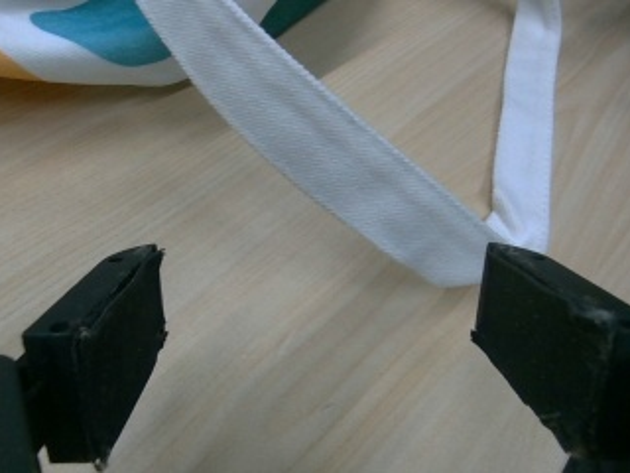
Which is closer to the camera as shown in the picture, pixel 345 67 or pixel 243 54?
pixel 243 54

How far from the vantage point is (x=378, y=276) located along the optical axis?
151 millimetres

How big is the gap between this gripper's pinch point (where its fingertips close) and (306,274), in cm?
3.3

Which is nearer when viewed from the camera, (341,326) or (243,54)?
(243,54)

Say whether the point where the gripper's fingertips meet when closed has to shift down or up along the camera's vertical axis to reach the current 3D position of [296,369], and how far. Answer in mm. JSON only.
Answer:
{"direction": "down", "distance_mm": 32}

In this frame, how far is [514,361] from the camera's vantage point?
0.278 feet

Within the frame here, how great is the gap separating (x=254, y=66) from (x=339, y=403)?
0.10m

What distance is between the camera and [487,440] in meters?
0.13

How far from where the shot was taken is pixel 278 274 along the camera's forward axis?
0.471ft

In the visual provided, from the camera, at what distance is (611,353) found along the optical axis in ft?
0.21

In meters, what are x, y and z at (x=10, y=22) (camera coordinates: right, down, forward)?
(-0.101, -0.071, 0.134)

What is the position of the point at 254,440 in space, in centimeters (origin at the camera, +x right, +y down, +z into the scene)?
(-1.7, 5.6, 11.6)

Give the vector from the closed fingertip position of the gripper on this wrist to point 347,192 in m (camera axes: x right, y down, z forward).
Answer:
(0.007, -0.021, 0.014)

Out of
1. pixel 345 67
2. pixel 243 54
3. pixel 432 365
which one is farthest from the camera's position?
pixel 345 67

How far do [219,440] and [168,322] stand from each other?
37 mm

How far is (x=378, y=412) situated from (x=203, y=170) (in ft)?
0.34

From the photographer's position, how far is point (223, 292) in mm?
137

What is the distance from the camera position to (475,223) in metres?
0.12

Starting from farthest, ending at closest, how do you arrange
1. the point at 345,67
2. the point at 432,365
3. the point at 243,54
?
1. the point at 345,67
2. the point at 432,365
3. the point at 243,54

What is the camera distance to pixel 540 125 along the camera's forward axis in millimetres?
209

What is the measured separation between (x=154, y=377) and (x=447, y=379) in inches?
3.50

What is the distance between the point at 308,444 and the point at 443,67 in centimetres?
18.9

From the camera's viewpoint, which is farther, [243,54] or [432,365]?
[432,365]

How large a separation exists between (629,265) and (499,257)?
12.0cm

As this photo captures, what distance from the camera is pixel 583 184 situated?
0.637 feet

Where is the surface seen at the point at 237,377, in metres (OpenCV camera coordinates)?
(-0.023, 0.041, 0.124)

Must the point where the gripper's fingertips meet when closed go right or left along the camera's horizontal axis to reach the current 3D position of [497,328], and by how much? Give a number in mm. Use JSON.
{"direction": "right", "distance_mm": 35}
